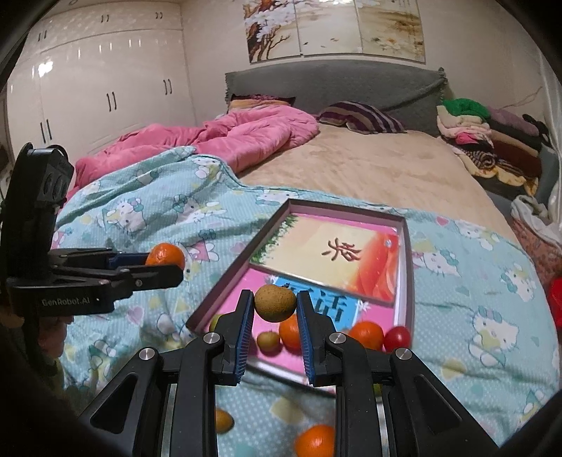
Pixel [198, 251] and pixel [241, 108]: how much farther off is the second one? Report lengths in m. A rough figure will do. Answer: 1.49 m.
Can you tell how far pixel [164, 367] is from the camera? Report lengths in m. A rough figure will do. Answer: 0.06 m.
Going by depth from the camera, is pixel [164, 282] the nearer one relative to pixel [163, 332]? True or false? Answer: True.
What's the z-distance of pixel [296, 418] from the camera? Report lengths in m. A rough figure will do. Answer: 0.15 m.
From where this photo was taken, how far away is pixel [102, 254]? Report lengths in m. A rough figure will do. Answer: 0.15 m.
